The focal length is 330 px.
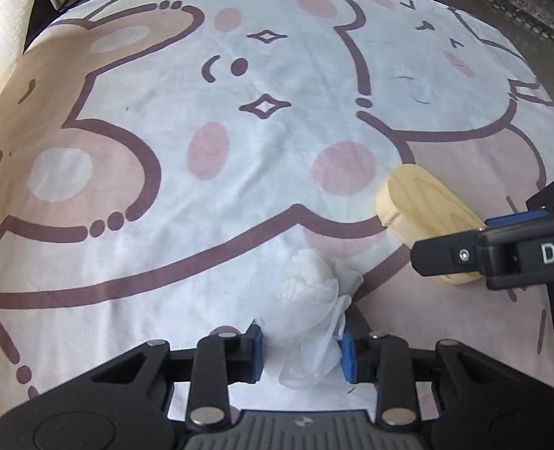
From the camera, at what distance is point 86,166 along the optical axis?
0.205 meters

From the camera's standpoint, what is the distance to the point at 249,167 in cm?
21.1

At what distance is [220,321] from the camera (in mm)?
172

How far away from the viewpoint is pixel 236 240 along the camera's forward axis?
0.191 metres

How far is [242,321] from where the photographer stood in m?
0.173

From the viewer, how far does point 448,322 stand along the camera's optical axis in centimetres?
18.1

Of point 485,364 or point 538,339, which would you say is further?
point 538,339

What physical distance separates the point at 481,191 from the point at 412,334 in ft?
0.450

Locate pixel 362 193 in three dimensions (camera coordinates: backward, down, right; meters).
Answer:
(-0.212, -0.021, 0.057)

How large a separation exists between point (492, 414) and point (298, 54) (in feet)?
0.968

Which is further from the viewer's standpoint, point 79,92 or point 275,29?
point 275,29

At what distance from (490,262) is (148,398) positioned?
10.5 centimetres

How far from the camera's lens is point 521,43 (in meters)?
0.781

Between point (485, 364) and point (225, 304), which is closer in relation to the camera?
point (485, 364)

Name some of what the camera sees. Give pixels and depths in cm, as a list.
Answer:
- counter (260, 72): 25.2 cm

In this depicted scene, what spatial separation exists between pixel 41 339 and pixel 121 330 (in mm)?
63

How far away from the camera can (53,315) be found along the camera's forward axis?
164 mm

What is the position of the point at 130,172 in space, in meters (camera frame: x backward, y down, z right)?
(-0.205, -0.036, -0.100)
